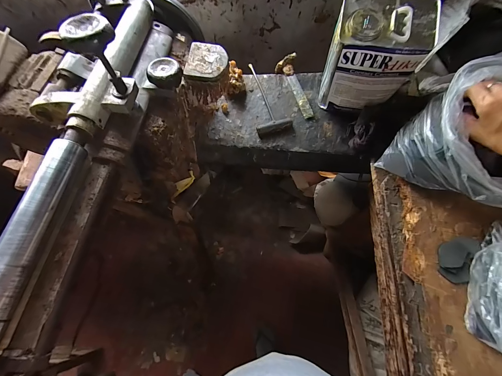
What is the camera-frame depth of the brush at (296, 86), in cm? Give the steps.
Opposite edges: (286, 55), (306, 119)
Physical size across the view ≈ 18.2 cm
Size in pixels = √((306 - 286)² + (119 - 55)²) = 67 px
Focal length ≈ 240 px
Distance = focal length × physical size / size in pixels = 240 × 18.2 / 67 = 65.2 cm
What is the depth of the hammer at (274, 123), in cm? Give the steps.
Opposite edges: (248, 64), (292, 126)
Physical size across the view ≈ 20.6 cm
Size in pixels = √((292 - 248)² + (126 - 64)²) = 76 px
Distance = focal length × physical size / size in pixels = 240 × 20.6 / 76 = 65.1 cm
